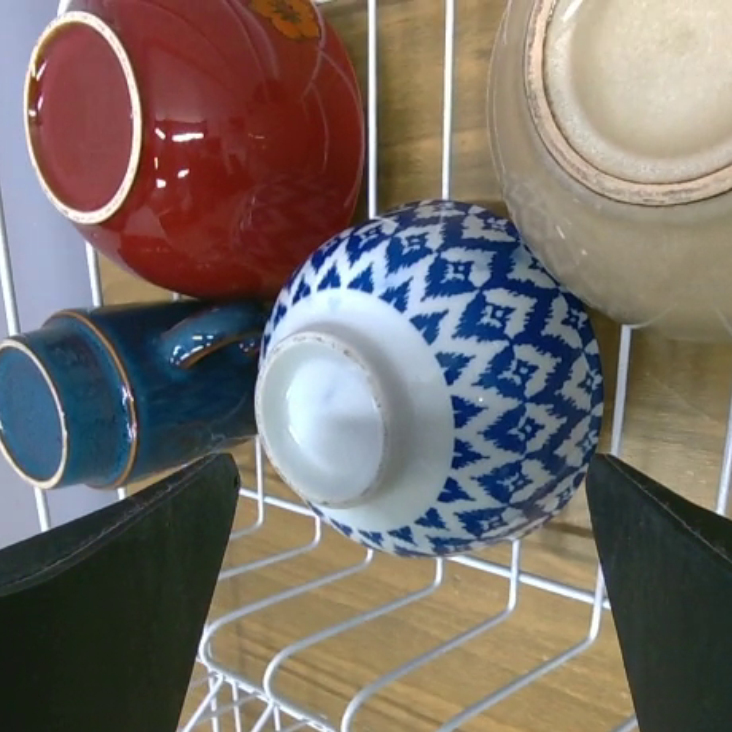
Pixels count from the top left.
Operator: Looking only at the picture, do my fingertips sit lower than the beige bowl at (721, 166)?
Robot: Yes.
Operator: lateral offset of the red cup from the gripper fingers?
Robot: I need to move sideways to line up with the red cup, and the move is 6.2 cm left.
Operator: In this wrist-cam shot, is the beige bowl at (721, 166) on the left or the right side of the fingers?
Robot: With respect to the fingers, the beige bowl is located on the right.
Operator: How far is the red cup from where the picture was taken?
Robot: In this image, the depth of the red cup is roughly 17.7 cm.
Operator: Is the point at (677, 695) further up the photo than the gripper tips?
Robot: No.
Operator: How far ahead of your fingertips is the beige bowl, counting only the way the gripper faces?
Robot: For the fingertips to be even with the beige bowl, the arm must advance 1.2 cm.
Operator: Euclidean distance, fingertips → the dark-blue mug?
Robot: From the fingertips, the distance to the dark-blue mug comes to 11.0 cm.
